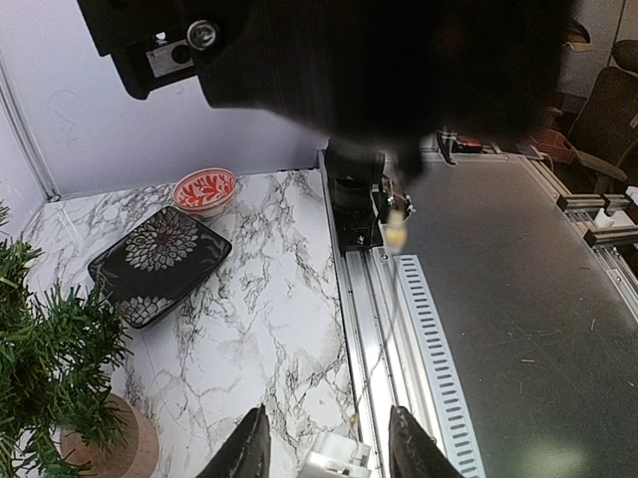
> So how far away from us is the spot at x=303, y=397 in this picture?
Approx. 35.1 cm.
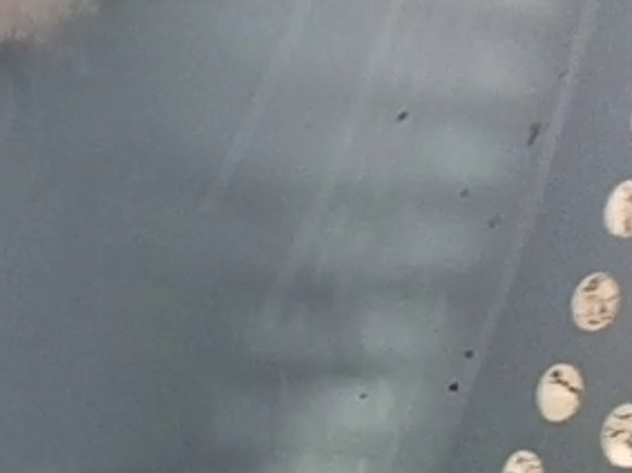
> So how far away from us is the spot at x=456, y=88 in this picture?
Approx. 11.8 cm.
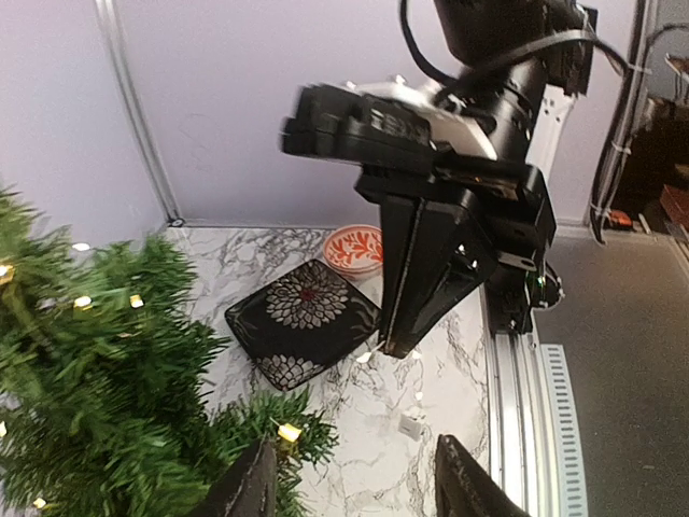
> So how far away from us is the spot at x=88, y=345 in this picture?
Approx. 13.4 cm.
